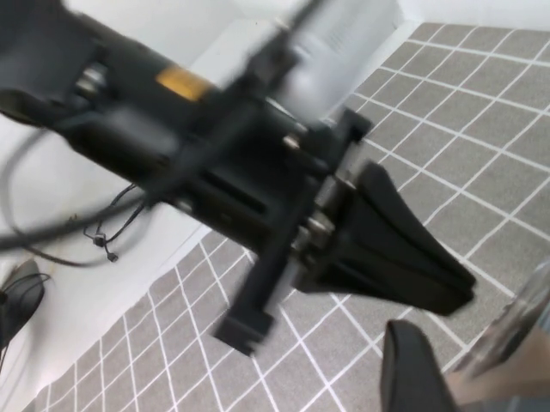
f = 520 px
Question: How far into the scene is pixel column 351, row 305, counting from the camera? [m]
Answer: 0.345 m

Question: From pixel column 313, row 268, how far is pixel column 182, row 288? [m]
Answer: 0.332 m

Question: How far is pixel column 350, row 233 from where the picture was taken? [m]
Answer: 0.198 m

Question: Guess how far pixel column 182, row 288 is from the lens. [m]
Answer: 0.514 m

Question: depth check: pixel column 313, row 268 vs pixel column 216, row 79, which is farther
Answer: pixel column 216, row 79

